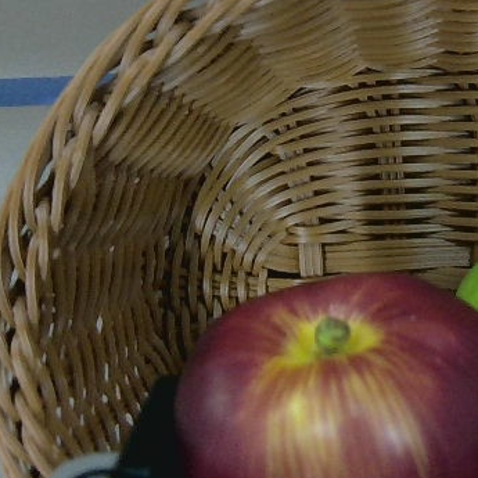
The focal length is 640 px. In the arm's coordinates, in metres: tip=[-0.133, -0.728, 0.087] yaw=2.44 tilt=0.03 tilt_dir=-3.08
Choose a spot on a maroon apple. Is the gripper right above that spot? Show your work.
Maroon apple: pixel (358, 387)
Where the gripper would land: (345, 398)
Offset right in the image ≈ 0.001 m
Offset up in the image ≈ 0.014 m
Image right, in the arm's axes = (cos(yaw), sin(yaw)) = (cos(2.44), sin(2.44)) = (-0.764, 0.645)
Image up, in the arm's axes = (-sin(yaw), cos(yaw)) = (-0.645, -0.764)
Move = offset right × image right + offset up × image up = 0.001 × (-0.764, 0.645) + 0.014 × (-0.645, -0.764) = (-0.010, -0.010) m
Goal = tip + move = (-0.133, -0.728) + (-0.010, -0.010) = (-0.143, -0.738) m
Length of the move = √((-0.010)² + (-0.010)²) = 0.014 m
Lined up (within 0.02 m)? 0.014 < 0.02, so yes
